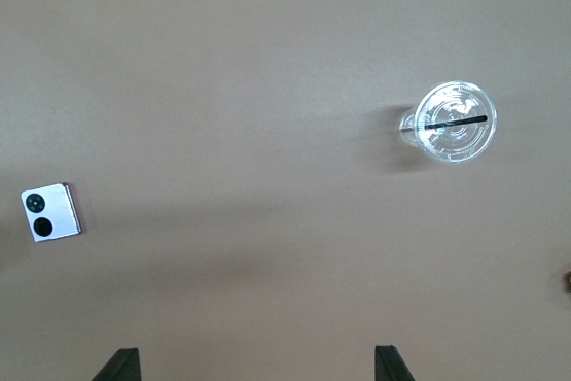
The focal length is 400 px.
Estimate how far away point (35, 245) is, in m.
0.665
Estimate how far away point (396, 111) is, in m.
0.611
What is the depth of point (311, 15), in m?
0.592
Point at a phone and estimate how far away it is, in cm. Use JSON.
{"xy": [51, 216], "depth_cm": 64.0}
